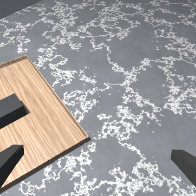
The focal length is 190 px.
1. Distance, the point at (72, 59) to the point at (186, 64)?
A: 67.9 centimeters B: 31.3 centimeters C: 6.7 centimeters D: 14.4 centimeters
B
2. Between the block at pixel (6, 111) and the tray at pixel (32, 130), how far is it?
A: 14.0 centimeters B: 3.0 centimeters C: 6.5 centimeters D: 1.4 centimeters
C
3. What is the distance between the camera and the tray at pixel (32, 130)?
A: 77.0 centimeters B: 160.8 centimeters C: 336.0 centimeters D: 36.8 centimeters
D
